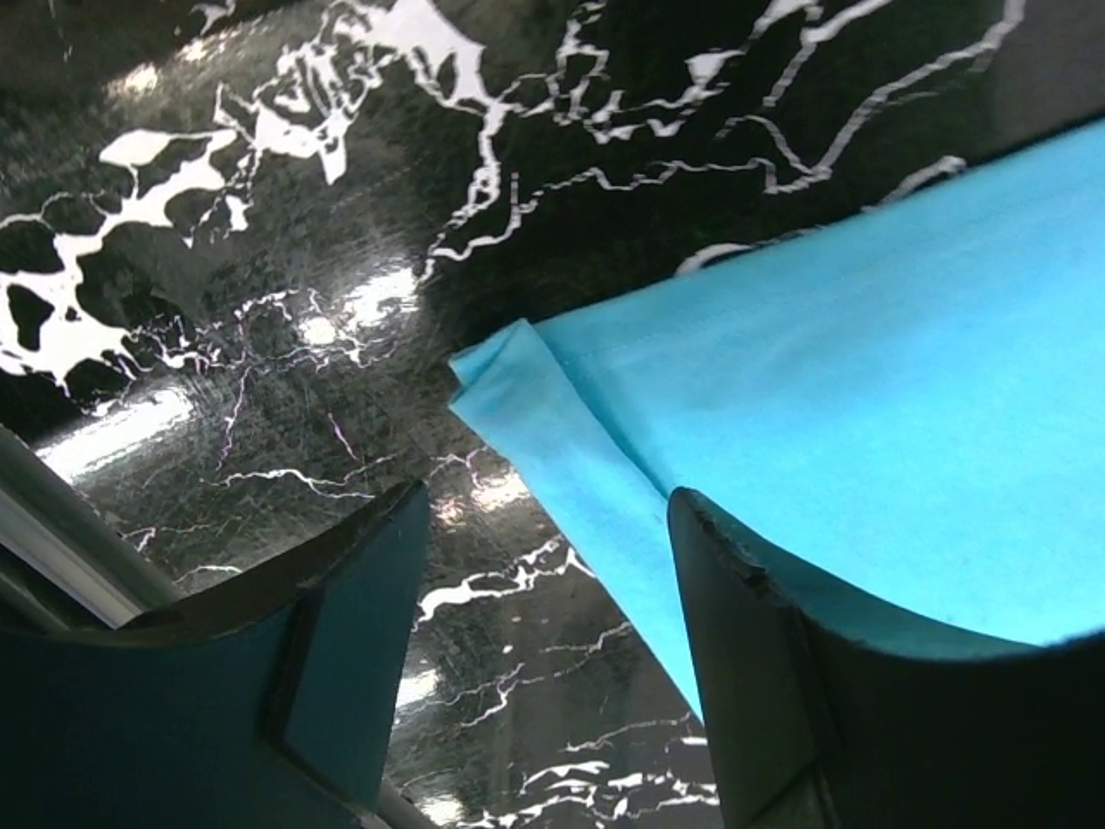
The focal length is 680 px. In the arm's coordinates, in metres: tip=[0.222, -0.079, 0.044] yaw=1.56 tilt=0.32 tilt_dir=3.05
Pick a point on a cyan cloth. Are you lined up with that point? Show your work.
Cyan cloth: pixel (876, 384)
Where the gripper would land: (545, 447)
Gap right in the picture ≈ 0.086 m
Gap up in the picture ≈ 0.014 m
Picture right, in the arm's axes = (cos(yaw), sin(yaw)) = (cos(1.56), sin(1.56)) = (0.011, 1.000)
Picture up, in the arm's axes = (-sin(yaw), cos(yaw)) = (-1.000, 0.011)
Move = gap right * picture right + gap up * picture up = 0.086 * (0.011, 1.000) + 0.014 * (-1.000, 0.011) = (-0.013, 0.086) m
Goal = tip + move = (0.222, -0.079) + (-0.013, 0.086) = (0.209, 0.007) m
Distance to move = sqrt((-0.013)^2 + 0.086^2) = 0.087 m
Lined up (within 0.02 m)? 0.087 >= 0.02, so no
